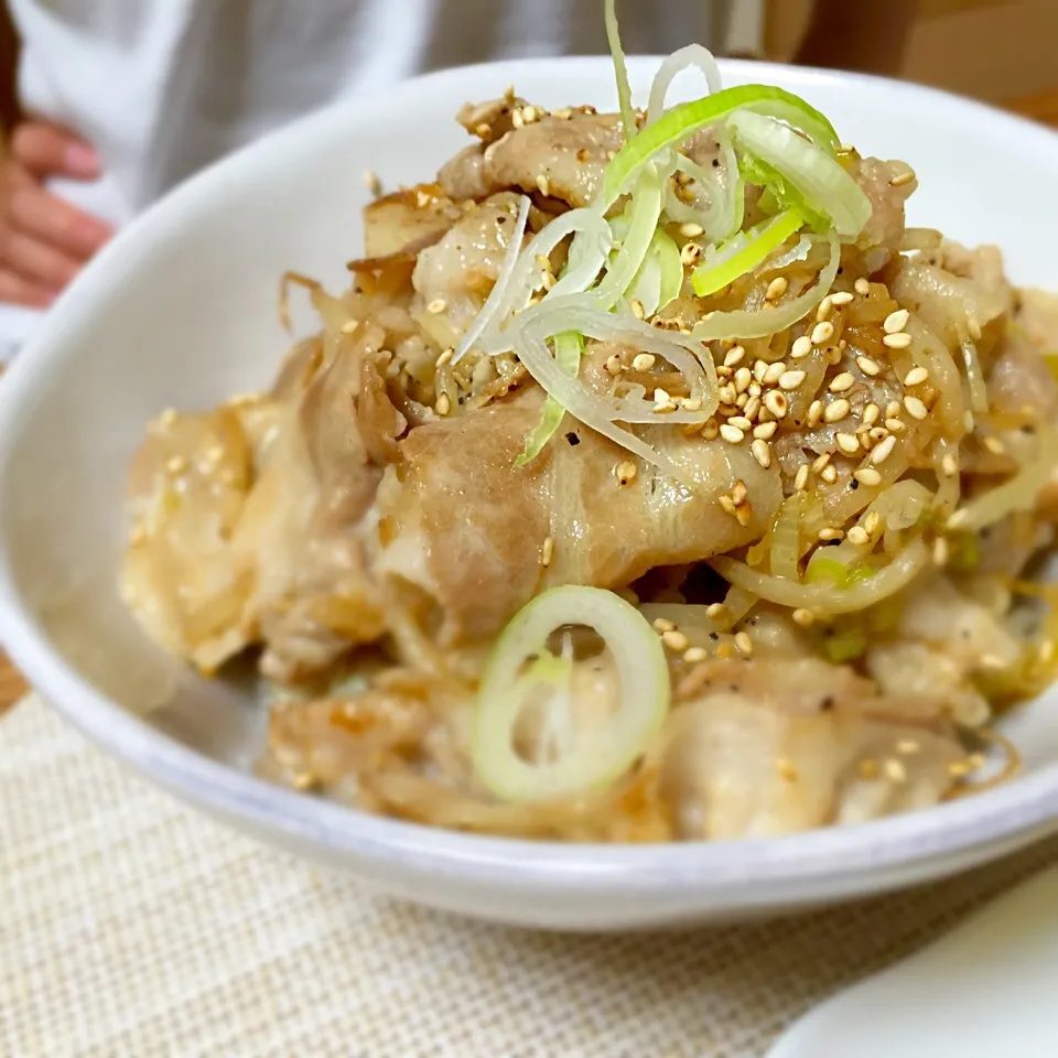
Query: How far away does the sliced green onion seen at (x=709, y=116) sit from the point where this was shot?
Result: 19.0 cm
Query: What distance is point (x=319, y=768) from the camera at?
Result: 19.9 cm
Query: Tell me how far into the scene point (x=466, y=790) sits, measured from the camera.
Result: 19.2 cm
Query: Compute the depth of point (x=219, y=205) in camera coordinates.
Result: 24.5 cm
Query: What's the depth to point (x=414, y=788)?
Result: 19.4 cm
